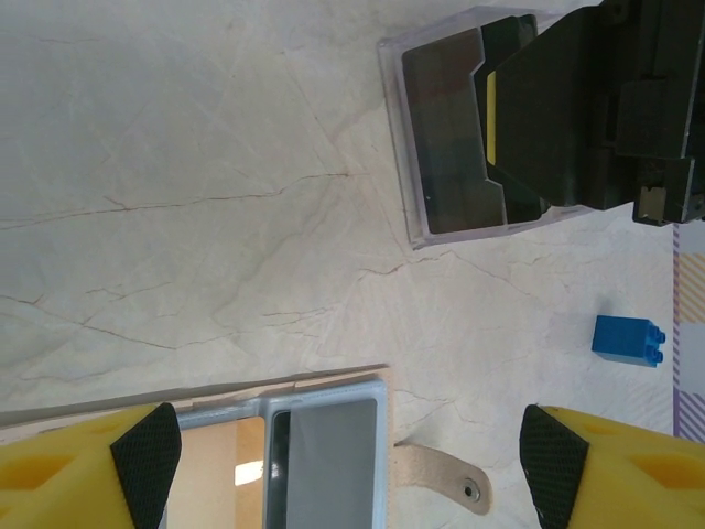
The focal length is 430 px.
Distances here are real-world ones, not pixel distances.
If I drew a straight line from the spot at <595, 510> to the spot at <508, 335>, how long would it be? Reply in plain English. Around 22.6 cm.
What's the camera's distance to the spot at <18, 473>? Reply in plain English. Around 6.7 cm.
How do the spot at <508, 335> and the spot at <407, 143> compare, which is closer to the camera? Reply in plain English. It's the spot at <407, 143>.
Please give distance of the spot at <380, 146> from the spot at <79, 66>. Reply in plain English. About 12.9 cm, straight-line.
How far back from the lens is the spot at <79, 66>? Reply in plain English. It's about 13.6 cm away.
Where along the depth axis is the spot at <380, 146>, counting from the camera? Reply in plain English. Maybe 21.5 cm.
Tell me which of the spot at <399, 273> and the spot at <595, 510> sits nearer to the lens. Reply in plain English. That would be the spot at <595, 510>.
